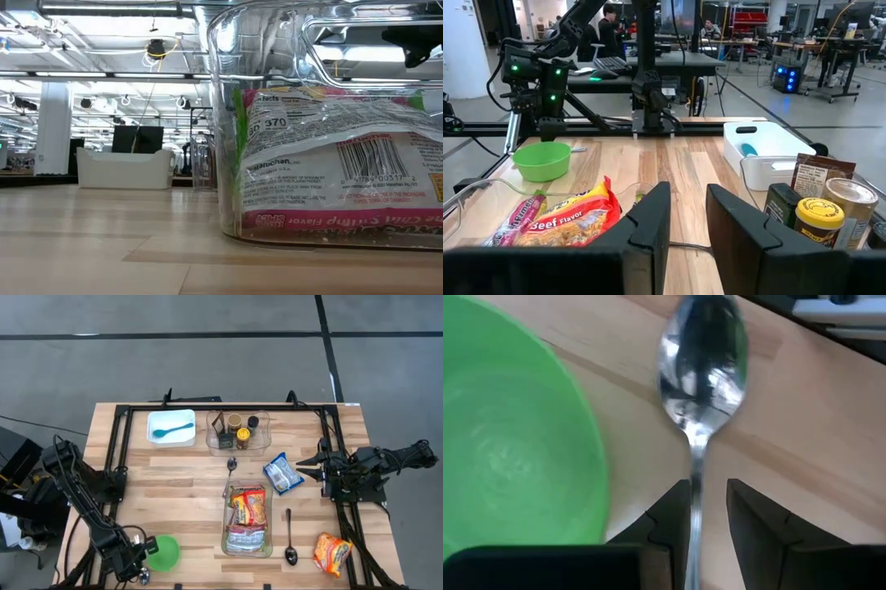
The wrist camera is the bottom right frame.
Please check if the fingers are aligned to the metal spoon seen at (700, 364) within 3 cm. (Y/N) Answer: N
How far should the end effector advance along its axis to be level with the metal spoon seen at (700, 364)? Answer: 2.1 cm
